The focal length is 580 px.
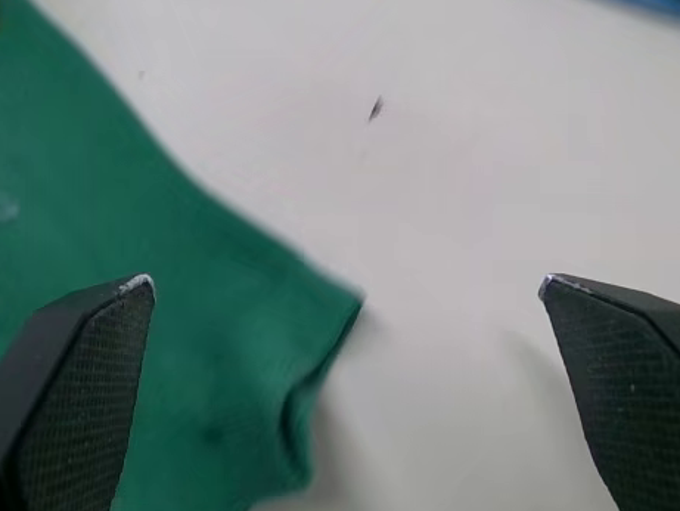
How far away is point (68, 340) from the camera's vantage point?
0.068m

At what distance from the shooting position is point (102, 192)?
0.177 meters

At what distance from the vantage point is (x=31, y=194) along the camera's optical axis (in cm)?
17.7

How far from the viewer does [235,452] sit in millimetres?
134

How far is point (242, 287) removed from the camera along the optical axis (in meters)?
0.159

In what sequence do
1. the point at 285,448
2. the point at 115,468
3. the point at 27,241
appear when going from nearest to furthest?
1. the point at 115,468
2. the point at 285,448
3. the point at 27,241

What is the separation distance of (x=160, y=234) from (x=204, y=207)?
1.5 cm

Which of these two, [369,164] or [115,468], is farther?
[369,164]

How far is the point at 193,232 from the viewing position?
0.168 meters

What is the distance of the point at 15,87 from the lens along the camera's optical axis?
0.647 feet

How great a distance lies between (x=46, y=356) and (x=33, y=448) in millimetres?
12

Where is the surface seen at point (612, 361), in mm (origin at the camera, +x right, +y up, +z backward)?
(38, -15, -84)

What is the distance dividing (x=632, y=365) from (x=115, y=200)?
0.149m

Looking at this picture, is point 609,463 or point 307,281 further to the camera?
point 307,281

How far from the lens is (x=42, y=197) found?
6.94 inches

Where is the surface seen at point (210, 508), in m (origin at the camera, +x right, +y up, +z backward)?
(-0.029, -0.056, -0.128)

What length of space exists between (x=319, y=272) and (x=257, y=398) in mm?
39

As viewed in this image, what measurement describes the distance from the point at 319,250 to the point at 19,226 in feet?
0.304

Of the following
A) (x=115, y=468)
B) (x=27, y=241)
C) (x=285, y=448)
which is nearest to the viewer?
(x=115, y=468)

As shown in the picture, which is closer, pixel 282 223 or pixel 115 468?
pixel 115 468

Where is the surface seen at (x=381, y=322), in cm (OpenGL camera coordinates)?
(1.1, -1.7, -15.3)

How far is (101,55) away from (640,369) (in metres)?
0.202

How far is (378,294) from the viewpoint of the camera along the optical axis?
0.157 meters
